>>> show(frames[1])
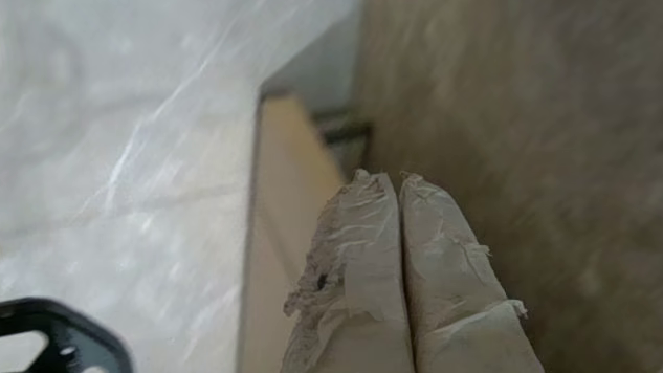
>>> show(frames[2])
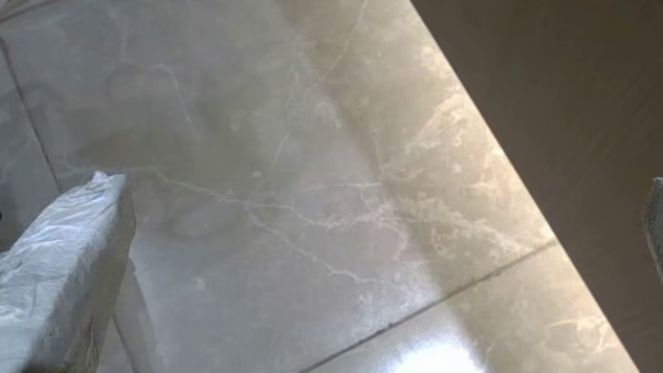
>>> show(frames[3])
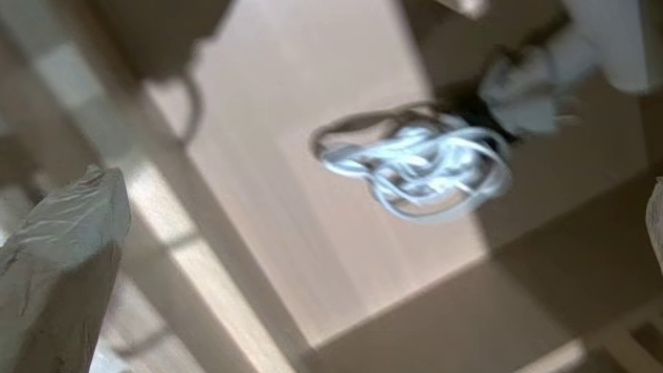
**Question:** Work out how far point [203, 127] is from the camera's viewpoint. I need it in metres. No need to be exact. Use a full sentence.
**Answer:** The camera depth at point [203, 127] is 0.45 m.

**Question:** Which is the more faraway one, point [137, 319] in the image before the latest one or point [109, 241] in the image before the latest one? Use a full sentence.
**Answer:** Comparing how far point [137, 319] in the image before the latest one and point [109, 241] in the image before the latest one are from the camera, the farther is point [137, 319] in the image before the latest one.

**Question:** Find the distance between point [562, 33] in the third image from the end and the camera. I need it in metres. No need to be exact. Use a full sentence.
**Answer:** From where the picture was taken, point [562, 33] in the third image from the end is about 0.52 m away.

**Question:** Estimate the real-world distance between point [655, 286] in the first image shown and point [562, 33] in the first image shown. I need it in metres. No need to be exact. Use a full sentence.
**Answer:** Measured point to point, point [655, 286] in the first image shown and point [562, 33] in the first image shown are 0.20 m apart.

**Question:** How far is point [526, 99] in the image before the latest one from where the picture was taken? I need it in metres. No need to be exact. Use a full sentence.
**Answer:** From the lens, point [526, 99] in the image before the latest one is about 0.46 m away.

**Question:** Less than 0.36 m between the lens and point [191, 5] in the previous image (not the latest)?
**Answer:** Nope

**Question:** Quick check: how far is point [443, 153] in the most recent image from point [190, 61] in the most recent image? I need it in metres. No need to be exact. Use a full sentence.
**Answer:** A straight line from point [443, 153] in the most recent image to point [190, 61] in the most recent image would be 0.18 m long.

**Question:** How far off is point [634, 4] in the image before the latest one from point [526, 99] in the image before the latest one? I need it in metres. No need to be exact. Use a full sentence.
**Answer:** The distance of point [526, 99] in the image before the latest one from point [634, 4] in the image before the latest one is about 0.16 m.

